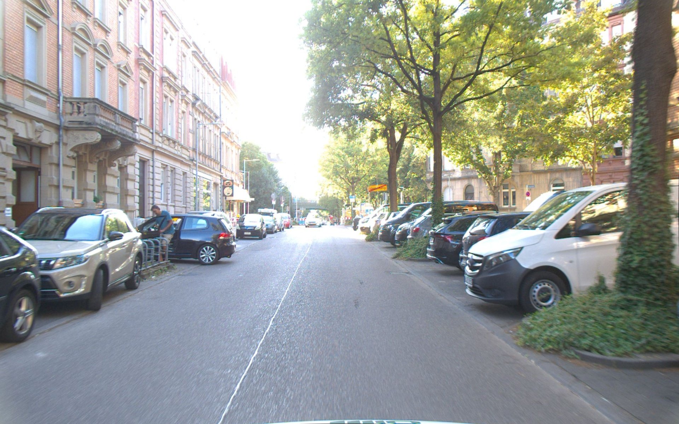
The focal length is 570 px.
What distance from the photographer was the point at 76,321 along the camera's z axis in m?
8.55

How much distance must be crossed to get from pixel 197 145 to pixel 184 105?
2.77 m

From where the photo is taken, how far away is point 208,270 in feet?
51.5

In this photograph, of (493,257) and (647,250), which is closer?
(647,250)

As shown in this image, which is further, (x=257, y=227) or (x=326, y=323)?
(x=257, y=227)

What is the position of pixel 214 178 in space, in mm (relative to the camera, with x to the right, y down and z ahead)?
(-10635, -2362, 46519)

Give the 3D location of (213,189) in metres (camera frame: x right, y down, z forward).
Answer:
(-11.21, -1.52, 48.60)

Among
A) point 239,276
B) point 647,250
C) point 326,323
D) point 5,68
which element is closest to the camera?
point 647,250

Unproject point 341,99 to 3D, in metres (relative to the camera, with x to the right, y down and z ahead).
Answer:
(-0.20, -5.19, 28.56)

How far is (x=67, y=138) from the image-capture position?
778 inches

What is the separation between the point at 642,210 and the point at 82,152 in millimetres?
19562

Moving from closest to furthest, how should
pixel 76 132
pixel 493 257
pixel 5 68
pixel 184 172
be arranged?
pixel 493 257, pixel 5 68, pixel 76 132, pixel 184 172

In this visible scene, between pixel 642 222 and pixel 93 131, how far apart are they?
18.3m

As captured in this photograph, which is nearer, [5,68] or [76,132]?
[5,68]

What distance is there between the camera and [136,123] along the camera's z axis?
24016 millimetres

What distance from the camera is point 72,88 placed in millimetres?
20237

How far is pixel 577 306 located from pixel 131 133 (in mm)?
20560

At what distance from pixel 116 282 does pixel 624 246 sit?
8317 mm

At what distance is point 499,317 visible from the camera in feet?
27.1

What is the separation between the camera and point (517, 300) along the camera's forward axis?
8.21m

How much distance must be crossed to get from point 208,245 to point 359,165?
5309 cm

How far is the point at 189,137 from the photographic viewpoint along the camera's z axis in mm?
38341

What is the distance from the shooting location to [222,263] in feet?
59.6
